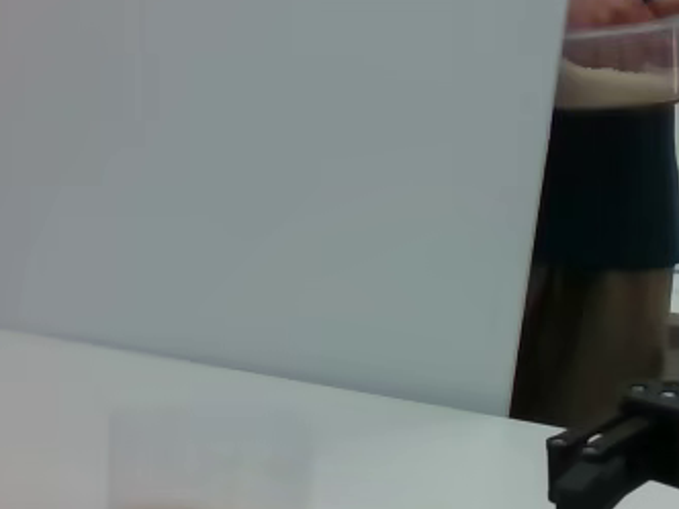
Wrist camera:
Is it the case that the white panel at pixel column 258, row 82 lies farther from the camera than the spot at pixel column 35, row 436? Write 1 for yes and 0 for no. 1
Tell me the distance from the viewpoint to the spot at pixel column 360, row 507. Tell me briefly. 23 inches or so.
Please tell me whether the spot at pixel column 127, row 381 or the spot at pixel column 326, row 493 is farther from the camera. Tell me briefly. The spot at pixel column 127, row 381 is deeper.
What is the distance between the camera and the spot at pixel column 440, row 403? Tell me briefly. Looks like 31 inches.
At what distance from the camera does the spot at pixel column 297, row 422 appear? Tell me briefly. The spot at pixel column 297, row 422 sits about 28 inches away.
Give me the direct distance from the white panel at pixel column 258, row 82 to the spot at pixel column 127, row 381. Tell me briefly. approx 8 inches
Estimate, in the real 3D scene, the distance from the spot at pixel column 440, row 403 to the spot at pixel column 29, row 415. Tell me briefly. I'd say 10 inches.
Is the spot at pixel column 29, row 415 at less than 20 inches from the camera? Write 1 for yes and 0 for no. 0
